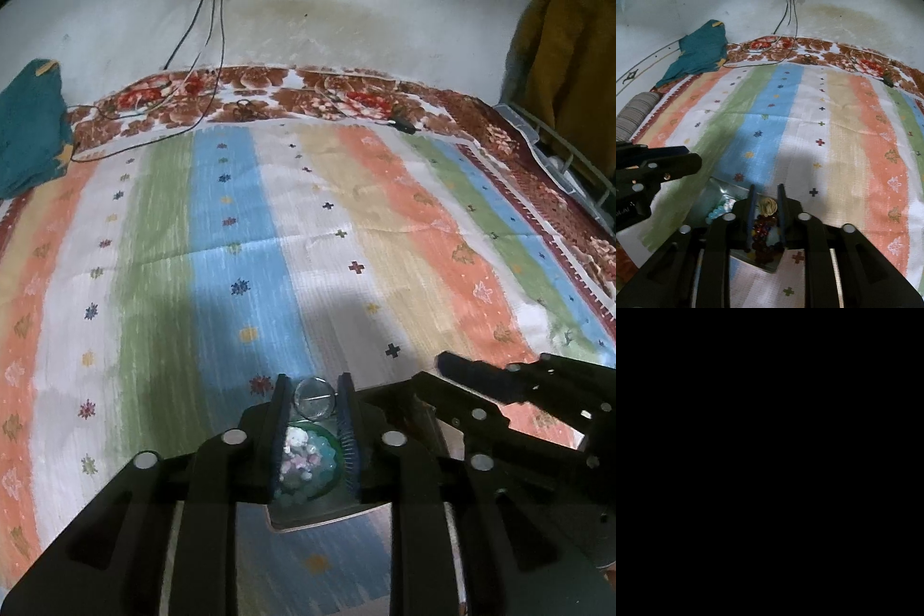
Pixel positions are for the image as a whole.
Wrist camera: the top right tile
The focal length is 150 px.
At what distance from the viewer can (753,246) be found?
189mm

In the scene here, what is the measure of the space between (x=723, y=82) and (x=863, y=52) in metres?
0.79

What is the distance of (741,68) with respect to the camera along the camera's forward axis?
1.955 feet

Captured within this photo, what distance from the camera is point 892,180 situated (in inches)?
8.83

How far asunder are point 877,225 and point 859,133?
215 mm

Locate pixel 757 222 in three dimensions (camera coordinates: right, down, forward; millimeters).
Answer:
(-20, 108, 213)

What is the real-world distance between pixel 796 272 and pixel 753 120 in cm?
33.7

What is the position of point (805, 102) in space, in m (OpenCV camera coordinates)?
(0.099, -0.146, 0.386)

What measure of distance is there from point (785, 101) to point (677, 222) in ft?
1.31

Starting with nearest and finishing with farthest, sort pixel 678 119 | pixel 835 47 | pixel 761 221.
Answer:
pixel 761 221 < pixel 678 119 < pixel 835 47

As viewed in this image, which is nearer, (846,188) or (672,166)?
(672,166)

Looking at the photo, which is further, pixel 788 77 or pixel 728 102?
pixel 788 77

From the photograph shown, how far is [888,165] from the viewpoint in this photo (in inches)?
9.61

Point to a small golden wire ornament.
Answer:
(768, 206)

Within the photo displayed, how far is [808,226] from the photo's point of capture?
2.68 inches

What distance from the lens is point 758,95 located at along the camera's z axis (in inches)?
16.92

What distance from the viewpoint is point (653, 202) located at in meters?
0.23

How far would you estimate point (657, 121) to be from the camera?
430 millimetres
